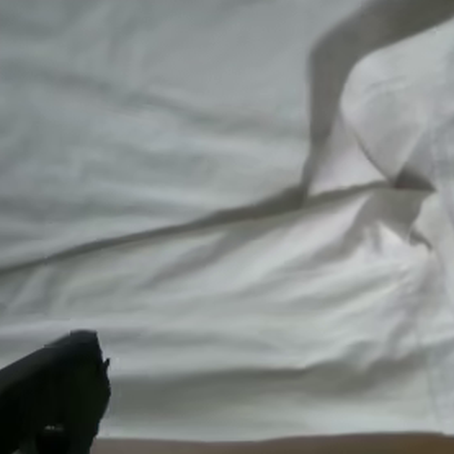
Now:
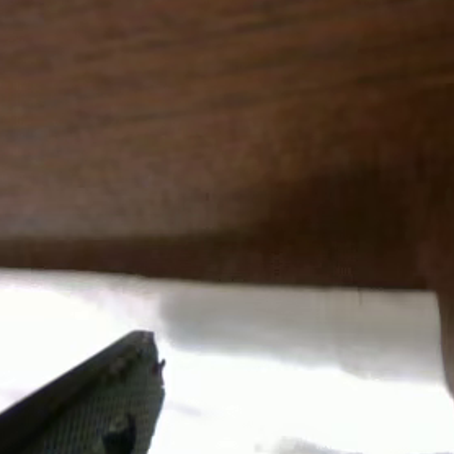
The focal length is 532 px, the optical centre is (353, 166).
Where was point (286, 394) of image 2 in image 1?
out of view
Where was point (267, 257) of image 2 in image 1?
out of view
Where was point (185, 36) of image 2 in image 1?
out of view
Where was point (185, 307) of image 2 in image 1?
out of view
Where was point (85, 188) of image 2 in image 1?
out of view
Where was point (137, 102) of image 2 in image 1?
out of view
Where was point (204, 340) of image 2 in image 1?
out of view
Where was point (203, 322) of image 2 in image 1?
out of view
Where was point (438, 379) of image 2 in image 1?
out of view
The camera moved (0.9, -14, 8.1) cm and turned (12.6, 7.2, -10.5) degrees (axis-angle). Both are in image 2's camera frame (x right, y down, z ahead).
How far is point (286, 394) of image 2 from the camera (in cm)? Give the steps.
Same point in image 1: out of view, so can't triangulate
Depth ≈ 10.9 cm
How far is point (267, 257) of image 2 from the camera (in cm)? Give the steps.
Same point in image 1: out of view, so can't triangulate
Depth ≈ 10.4 cm
